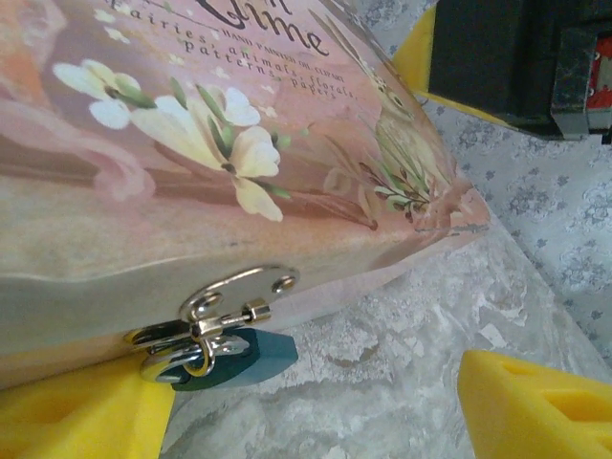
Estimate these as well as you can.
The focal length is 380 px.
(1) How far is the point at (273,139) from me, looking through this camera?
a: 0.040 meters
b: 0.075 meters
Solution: b
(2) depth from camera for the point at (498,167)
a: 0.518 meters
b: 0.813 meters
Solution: a
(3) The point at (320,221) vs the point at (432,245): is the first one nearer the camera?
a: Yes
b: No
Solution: a
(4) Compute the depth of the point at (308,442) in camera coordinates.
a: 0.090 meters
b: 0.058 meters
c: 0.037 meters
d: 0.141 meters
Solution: d
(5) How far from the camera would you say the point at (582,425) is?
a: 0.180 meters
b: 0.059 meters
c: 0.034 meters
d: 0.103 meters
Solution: b
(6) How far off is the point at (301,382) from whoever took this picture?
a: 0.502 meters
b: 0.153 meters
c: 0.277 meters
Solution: b
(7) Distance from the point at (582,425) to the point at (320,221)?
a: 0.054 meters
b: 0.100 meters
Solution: a
